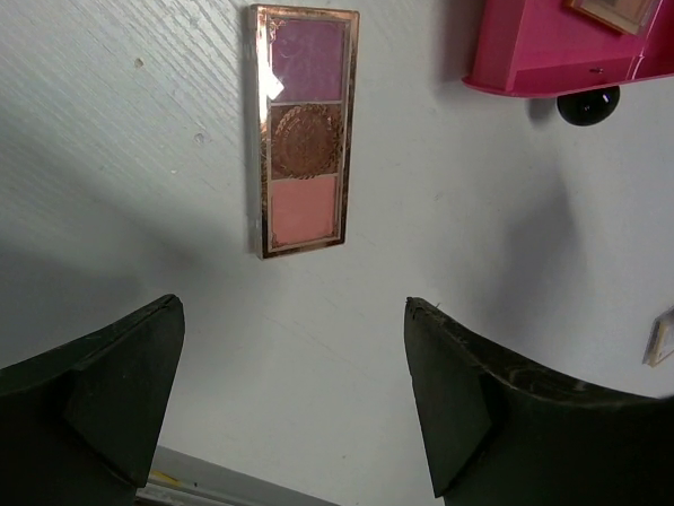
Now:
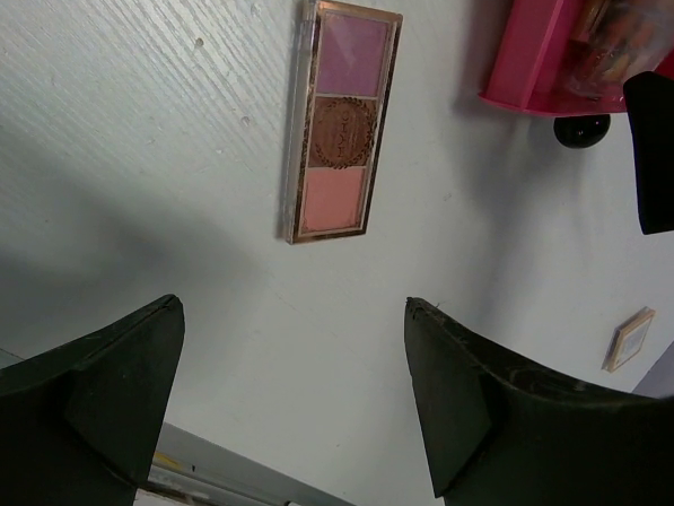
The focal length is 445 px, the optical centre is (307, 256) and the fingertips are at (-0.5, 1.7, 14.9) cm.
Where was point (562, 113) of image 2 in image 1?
[561, 91]
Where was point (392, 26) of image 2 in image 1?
[349, 24]
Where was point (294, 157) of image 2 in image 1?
[255, 171]
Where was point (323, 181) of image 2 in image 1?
[290, 193]
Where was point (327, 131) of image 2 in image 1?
[288, 141]
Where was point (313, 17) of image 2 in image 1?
[257, 25]
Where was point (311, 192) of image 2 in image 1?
[277, 205]
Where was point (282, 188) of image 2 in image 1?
[248, 202]
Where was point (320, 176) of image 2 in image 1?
[285, 188]
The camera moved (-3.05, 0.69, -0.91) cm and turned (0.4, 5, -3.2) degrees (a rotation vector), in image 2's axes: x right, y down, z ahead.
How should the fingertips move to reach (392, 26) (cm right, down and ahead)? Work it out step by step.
Same point in image 1: (349, 24)
Lens distortion: small
Corrected for the turn = (349, 24) rotated by (-0.4, -5, 3.2) degrees = (323, 31)
Disparity in x = 323 - 392 = -69 px
Pixels from centre = 323 - 307 = 16 px
Depth = (focal length * move right - pixels from centre * move ahead) / disparity = (445 * (-3.05) - 16 * (-0.91)) / (-69) = (-1357.25 - (-14.56)) / (-69) = -1342.69 / (-69) = 19.5 cm
Right of the camera = (x - centre x) * depth / focal length = (392 - 307) * 19.5 / 445 = 3.7 cm
Down from the camera = (y - centre y) * depth / focal length = (26 - 256) * 19.5 / 445 = -10.1 cm
From the fingertips = (right, down, depth) - fingertips = (3.7, -10.1, 19.5) - (-0.5, 1.7, 14.9) = (4.2, -11.8, 4.6) cm
Between the fingers? no
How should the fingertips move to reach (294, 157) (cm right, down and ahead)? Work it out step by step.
Same point in image 1: (255, 171)
Lens distortion: small
Corrected for the turn = (255, 171) rotated by (-0.4, -5, 3.2) degrees = (220, 169)
Disparity in x = 220 - 294 = -74 px
Pixels from centre = 220 - 307 = -87 px
Depth = (focal length * move right - pixels from centre * move ahead) / disparity = (445 * (-3.05) - (-87) * (-0.91)) / (-74) = (-1357.25 - 79.17) / (-74) = -1436.42 / (-74) = 19.4 cm
Right of the camera = (x - centre x) * depth / focal length = (294 - 307) * 19.4 / 445 = -0.6 cm
Down from the camera = (y - centre y) * depth / focal length = (157 - 256) * 19.4 / 445 = -4.3 cm
From the fingertips = (right, down, depth) - fingertips = (-0.6, -4.3, 19.4) - (-0.5, 1.7, 14.9) = (-0.1, -6.0, 4.5) cm
Between the fingers? no
